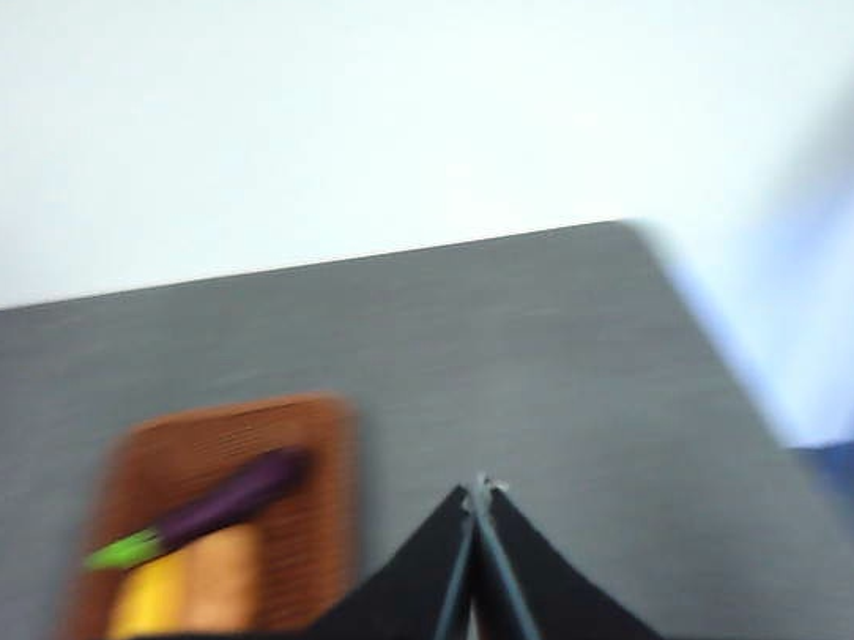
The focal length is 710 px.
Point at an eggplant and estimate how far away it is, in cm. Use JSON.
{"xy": [227, 495], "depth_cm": 58.7}
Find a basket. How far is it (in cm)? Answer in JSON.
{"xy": [306, 492], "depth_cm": 64.6}
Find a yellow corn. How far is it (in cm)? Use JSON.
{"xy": [144, 599], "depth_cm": 52.7}
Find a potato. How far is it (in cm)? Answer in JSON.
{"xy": [227, 579], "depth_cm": 52.1}
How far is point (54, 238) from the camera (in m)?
0.805
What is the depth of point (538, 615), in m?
0.084
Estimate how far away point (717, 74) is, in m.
0.840
